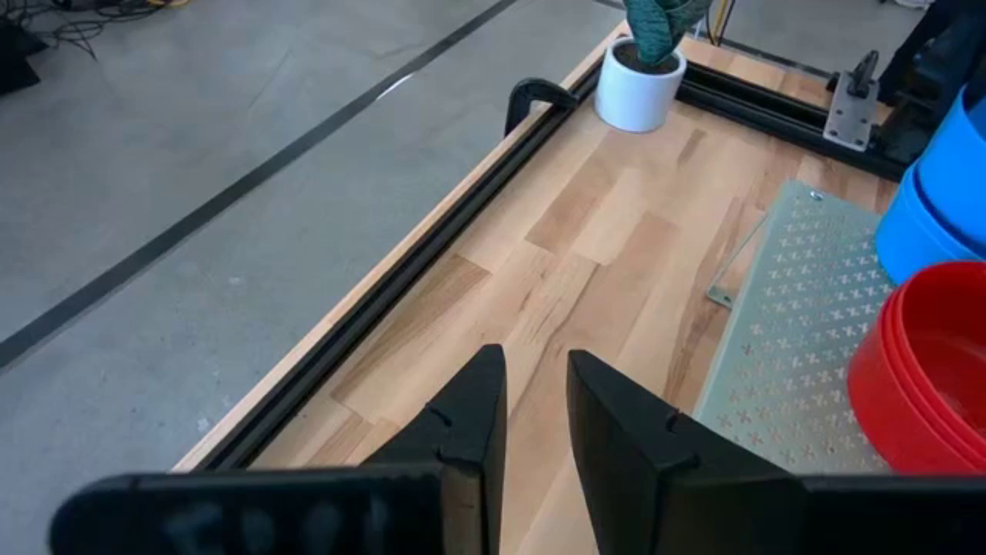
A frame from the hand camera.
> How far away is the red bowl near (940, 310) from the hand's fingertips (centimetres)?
~26.3 cm
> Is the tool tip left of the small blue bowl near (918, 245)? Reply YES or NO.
YES
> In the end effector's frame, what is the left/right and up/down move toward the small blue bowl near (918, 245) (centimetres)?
right 22.7 cm, down 2.0 cm
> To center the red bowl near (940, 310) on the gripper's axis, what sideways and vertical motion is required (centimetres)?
right 21.8 cm, down 4.5 cm
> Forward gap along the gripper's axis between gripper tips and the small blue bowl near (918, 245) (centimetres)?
~17.2 cm
